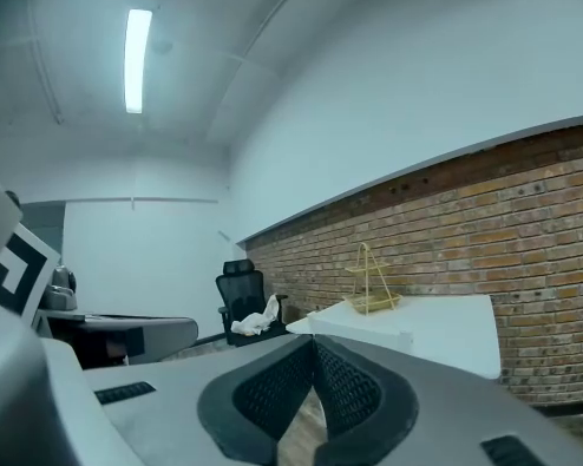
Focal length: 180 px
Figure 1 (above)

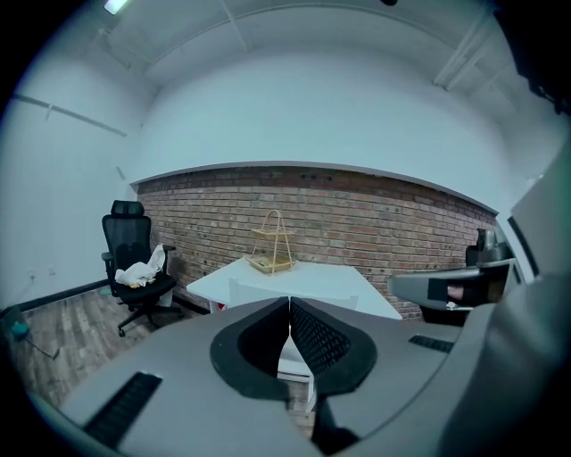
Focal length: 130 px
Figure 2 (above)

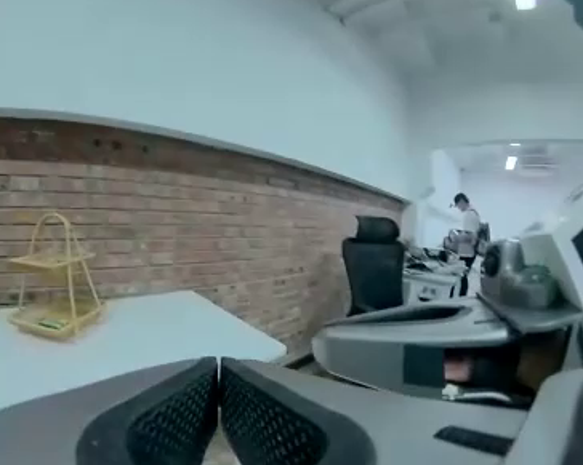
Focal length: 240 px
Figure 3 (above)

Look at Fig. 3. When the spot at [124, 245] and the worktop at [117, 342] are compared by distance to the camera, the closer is the worktop at [117, 342].
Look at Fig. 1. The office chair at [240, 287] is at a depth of 1835 millimeters.
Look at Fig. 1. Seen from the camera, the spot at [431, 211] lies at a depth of 752 millimeters.
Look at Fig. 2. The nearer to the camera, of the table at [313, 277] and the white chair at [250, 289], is the white chair.
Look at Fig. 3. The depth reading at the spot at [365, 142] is 1919 millimeters.
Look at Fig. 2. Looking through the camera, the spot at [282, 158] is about 809 millimeters away.
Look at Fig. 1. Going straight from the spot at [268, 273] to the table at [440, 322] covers 1893 millimeters.
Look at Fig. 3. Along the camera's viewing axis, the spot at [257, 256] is 1309 millimeters out.
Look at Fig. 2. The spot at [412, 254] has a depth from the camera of 818 millimeters.
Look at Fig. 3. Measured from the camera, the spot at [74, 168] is 613 millimeters away.
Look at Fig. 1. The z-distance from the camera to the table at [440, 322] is 453 millimeters.
